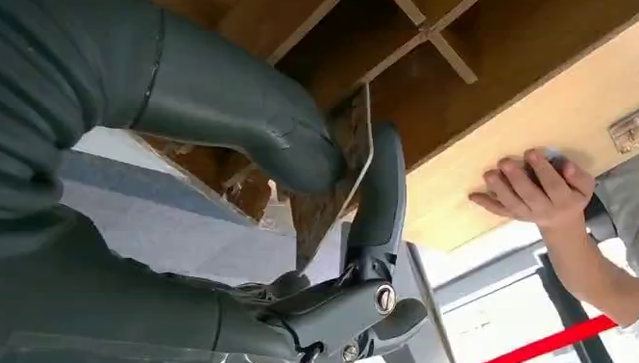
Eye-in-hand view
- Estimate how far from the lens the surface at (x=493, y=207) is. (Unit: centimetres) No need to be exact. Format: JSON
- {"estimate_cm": 51}
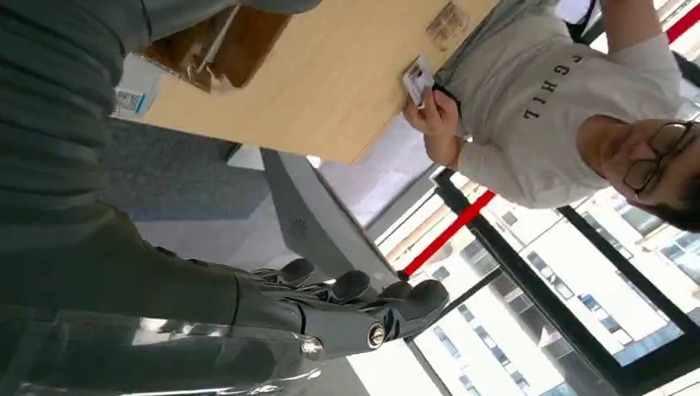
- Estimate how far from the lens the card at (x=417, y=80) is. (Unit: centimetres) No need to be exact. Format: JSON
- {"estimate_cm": 64}
